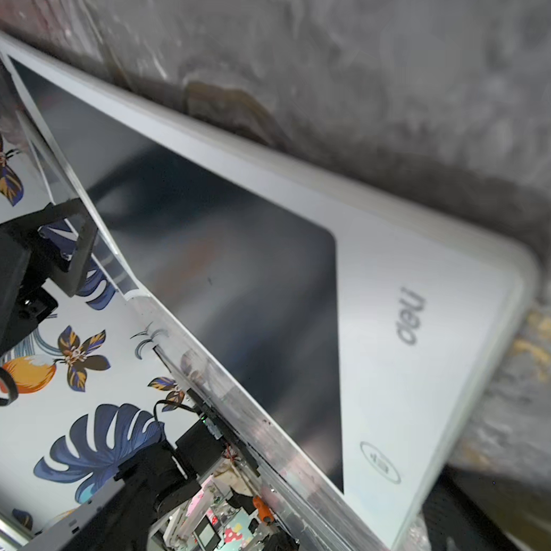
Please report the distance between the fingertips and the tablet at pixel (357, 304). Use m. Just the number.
0.057
